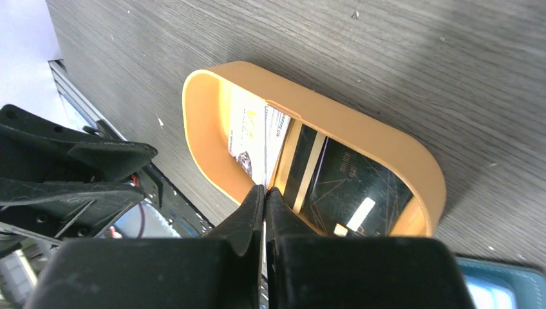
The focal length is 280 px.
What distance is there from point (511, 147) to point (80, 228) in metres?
0.285

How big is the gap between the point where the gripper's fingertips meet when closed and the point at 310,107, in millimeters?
53

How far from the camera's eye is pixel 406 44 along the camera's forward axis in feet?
0.451

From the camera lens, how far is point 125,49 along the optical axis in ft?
1.099

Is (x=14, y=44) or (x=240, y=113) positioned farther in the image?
(x=14, y=44)

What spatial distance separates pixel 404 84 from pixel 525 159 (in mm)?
64

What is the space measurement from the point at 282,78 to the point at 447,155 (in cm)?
10.7

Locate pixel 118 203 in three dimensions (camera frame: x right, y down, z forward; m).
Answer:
(-0.112, 0.033, 0.205)

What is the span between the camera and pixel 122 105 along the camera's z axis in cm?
41.7

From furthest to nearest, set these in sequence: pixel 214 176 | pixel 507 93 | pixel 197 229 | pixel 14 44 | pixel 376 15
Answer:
1. pixel 14 44
2. pixel 197 229
3. pixel 214 176
4. pixel 376 15
5. pixel 507 93

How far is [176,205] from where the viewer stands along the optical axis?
442mm

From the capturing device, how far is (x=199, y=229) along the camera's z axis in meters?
0.420

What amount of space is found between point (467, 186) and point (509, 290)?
55mm

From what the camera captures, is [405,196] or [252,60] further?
[252,60]

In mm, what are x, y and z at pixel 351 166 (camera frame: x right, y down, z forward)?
(49, 5, 165)

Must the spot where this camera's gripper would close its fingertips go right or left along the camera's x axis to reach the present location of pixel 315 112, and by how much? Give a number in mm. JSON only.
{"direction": "right", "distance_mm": 28}

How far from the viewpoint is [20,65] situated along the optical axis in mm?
547

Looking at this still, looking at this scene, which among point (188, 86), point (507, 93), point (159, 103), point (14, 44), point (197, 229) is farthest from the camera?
point (14, 44)

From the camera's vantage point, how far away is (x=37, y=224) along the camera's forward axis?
0.667 ft

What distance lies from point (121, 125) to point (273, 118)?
0.363 meters

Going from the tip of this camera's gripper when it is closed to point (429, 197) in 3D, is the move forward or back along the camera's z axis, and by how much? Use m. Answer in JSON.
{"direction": "back", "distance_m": 0.024}

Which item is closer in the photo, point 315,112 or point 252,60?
point 315,112

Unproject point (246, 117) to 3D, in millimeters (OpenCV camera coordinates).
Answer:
(-18, -31, 214)

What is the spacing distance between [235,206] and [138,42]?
213 mm

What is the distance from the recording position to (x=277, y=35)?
18.5cm

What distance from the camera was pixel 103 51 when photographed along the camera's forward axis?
0.383 meters

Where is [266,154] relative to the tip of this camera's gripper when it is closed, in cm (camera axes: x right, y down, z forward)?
(0.0, -2.1, 6.4)
